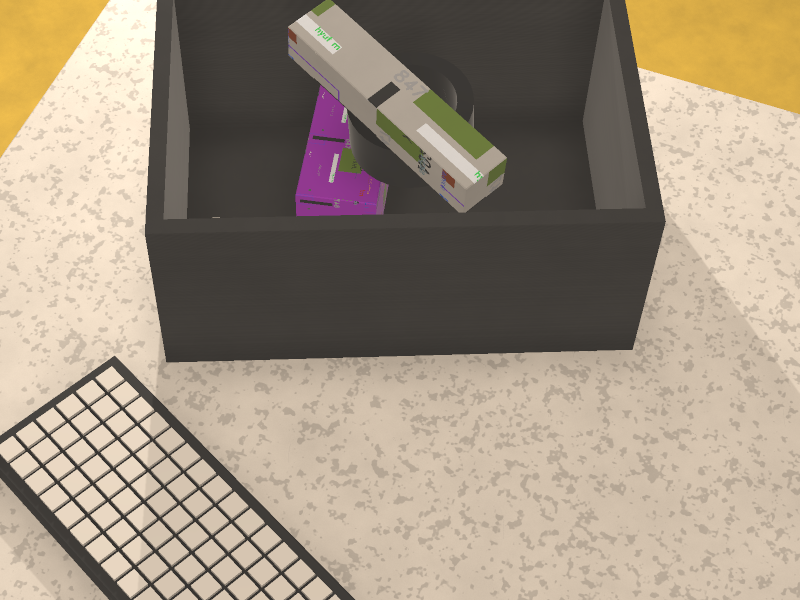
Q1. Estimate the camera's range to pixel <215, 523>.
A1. From the lens, pixel <215, 523> is about 1.21 m away.

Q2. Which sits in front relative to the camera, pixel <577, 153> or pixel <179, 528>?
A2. The nearer to the camera, of pixel <577, 153> and pixel <179, 528>, is pixel <179, 528>.

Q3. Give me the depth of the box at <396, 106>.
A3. The box at <396, 106> lies at roughly 1.25 m from the camera.

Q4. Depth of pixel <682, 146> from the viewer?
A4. The z-distance from the camera to pixel <682, 146> is 1.45 m.

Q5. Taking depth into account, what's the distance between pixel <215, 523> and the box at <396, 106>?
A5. From pixel <215, 523> to the box at <396, 106> it is 0.35 m.

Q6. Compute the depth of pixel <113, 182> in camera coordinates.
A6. Judging by eye, pixel <113, 182> is 1.41 m from the camera.

